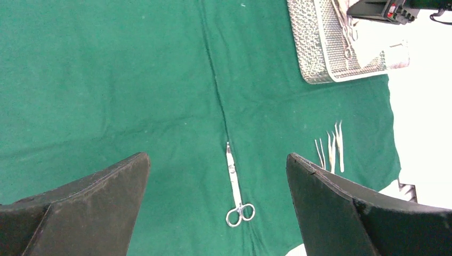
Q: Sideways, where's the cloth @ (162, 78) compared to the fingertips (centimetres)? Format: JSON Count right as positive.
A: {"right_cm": -8.4}
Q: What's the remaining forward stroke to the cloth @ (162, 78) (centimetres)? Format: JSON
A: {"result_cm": 17.8}
